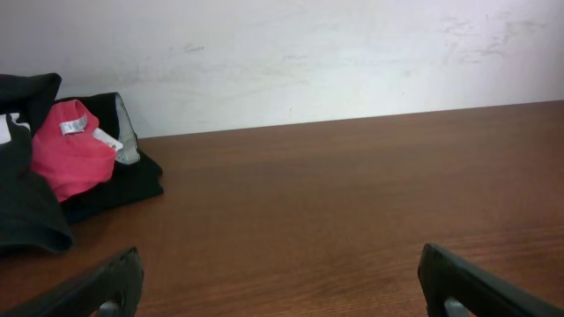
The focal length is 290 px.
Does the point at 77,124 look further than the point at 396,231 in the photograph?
Yes

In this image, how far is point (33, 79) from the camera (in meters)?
0.394

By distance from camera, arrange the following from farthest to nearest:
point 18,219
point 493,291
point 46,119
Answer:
point 46,119
point 18,219
point 493,291

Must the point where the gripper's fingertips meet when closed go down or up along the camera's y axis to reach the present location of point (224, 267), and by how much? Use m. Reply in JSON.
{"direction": "down", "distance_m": 0.083}

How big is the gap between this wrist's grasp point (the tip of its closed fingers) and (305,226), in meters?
0.271

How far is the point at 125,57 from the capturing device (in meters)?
0.534

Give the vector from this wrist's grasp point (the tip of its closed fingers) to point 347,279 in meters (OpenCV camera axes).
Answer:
(0.066, 0.089, 0.194)

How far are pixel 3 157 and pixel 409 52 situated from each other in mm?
697

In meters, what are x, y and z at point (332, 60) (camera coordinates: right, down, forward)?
(0.104, -0.209, 0.601)

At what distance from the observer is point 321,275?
0.296 metres

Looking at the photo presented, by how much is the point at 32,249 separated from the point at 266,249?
0.279m

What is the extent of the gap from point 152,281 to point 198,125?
382 mm

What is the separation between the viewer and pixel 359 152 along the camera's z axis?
0.525m

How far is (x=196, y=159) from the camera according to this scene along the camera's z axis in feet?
1.698

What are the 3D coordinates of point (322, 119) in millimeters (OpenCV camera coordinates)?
(89, -92, 659)

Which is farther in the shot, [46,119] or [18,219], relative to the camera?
[46,119]

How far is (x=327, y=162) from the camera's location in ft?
1.626

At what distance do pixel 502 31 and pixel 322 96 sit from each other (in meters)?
0.434

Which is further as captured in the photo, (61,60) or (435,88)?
(435,88)

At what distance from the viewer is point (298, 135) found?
1.958 ft

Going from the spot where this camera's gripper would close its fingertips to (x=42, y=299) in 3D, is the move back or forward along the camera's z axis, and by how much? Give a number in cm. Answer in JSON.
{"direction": "back", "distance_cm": 3.4}

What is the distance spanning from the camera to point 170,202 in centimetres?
41.0

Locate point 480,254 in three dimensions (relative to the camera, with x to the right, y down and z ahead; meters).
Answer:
(0.219, 0.105, 0.314)

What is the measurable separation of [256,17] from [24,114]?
1.291 feet

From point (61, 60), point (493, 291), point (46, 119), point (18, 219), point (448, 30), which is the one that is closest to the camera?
point (493, 291)

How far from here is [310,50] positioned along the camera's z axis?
58.5 cm

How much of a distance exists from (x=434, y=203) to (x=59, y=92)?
0.681 m
